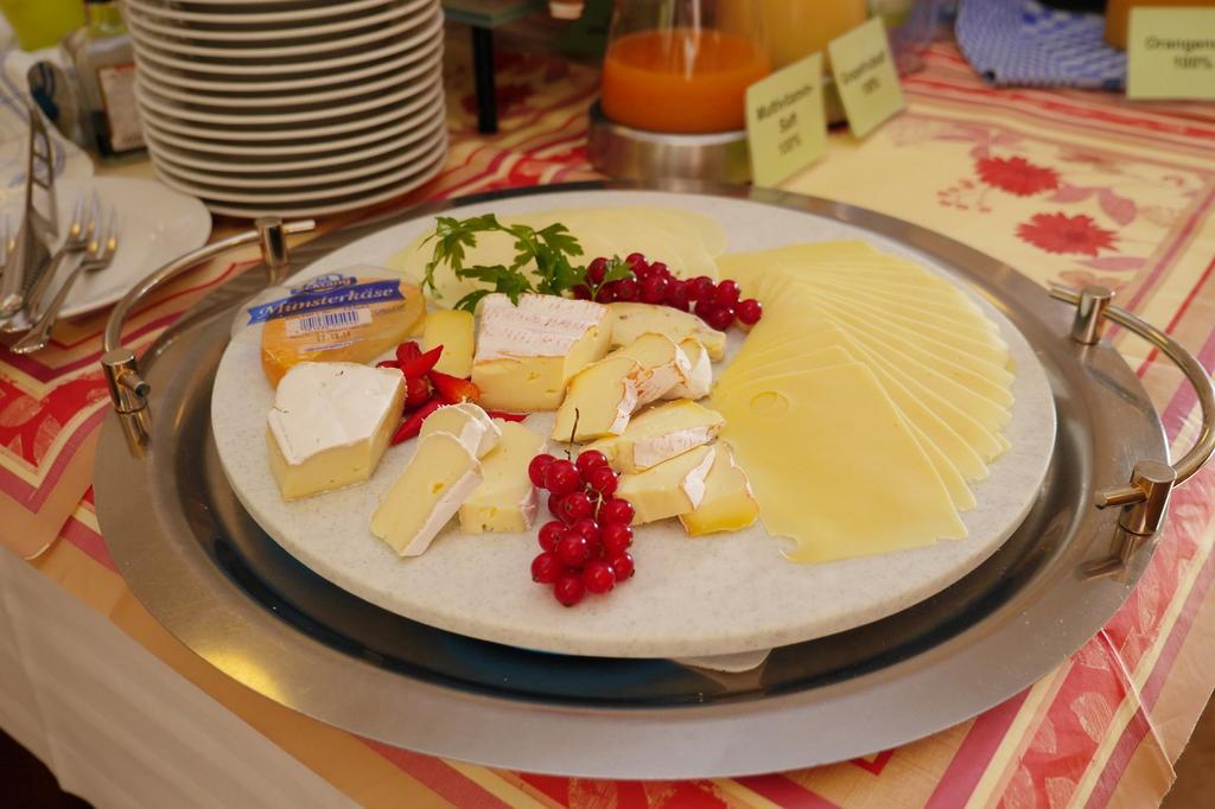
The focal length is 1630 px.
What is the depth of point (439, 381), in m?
0.761
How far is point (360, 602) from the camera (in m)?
0.693
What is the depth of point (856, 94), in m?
1.125
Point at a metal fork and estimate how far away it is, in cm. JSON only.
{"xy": [89, 265], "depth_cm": 89.8}
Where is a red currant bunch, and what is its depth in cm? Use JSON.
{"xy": [674, 292], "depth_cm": 82.9}
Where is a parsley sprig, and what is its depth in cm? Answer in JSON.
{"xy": [516, 274], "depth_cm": 81.4}
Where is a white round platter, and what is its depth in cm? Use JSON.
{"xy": [667, 561], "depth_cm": 68.3}
